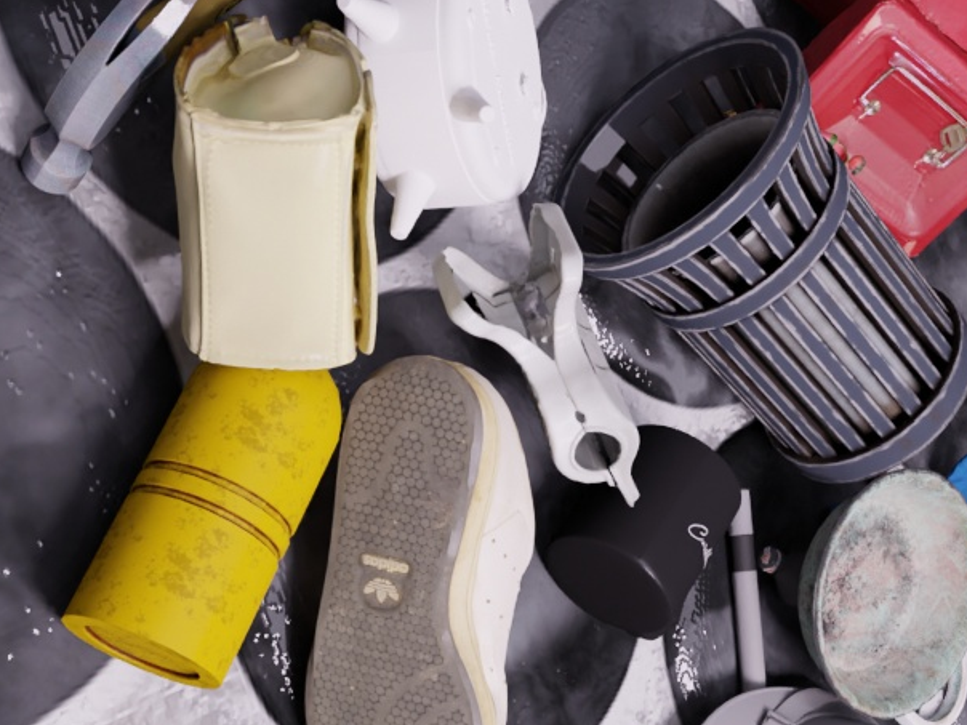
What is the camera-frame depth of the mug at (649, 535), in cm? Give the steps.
Opposite edges: (698, 439), (590, 616)
True size parallel to the image plane: about 11.6 cm
Size in the image = sqrt((698 - 590)^2 + (616 - 439)^2) = 207 px
Focal length: about 1470 px
Depth = focal length * true size / size in the image = 1470 * 11.6 / 207 = 82.4 cm
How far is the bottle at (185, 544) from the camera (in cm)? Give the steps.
Opposite edges: (284, 370), (135, 667)
True size parallel to the image plane: about 14.4 cm
Size in the image = sqrt((284 - 135)^2 + (667 - 370)^2) = 332 px
Depth = focal length * true size / size in the image = 1470 * 14.4 / 332 = 63.8 cm
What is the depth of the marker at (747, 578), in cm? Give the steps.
Opposite edges: (740, 490), (756, 688)
True size parallel to the image plane: about 12.3 cm
Size in the image = sqrt((756 - 740)^2 + (688 - 490)^2) = 199 px
Depth = focal length * true size / size in the image = 1470 * 12.3 / 199 = 90.9 cm
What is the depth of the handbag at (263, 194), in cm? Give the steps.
Opposite edges: (263, 19), (263, 369)
True size parallel to the image plane: about 14.7 cm
Size in the image = 369 - 19 = 350 px
Depth = focal length * true size / size in the image = 1470 * 14.7 / 350 = 61.7 cm
